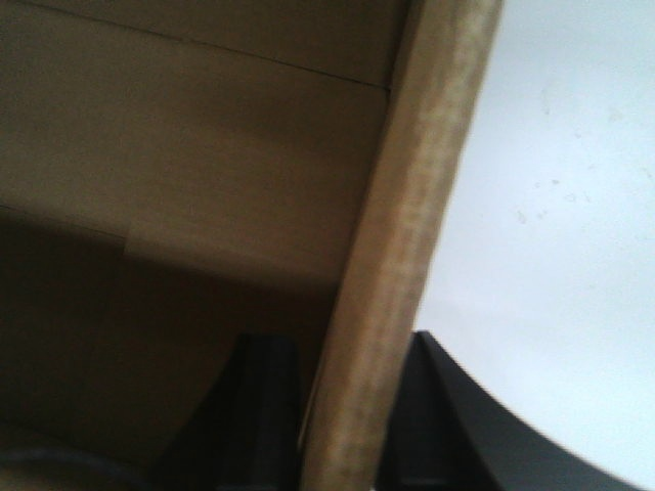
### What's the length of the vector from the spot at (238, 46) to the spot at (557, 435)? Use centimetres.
36.4cm

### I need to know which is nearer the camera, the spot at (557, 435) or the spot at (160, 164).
The spot at (160, 164)

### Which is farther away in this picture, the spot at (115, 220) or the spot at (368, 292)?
The spot at (115, 220)

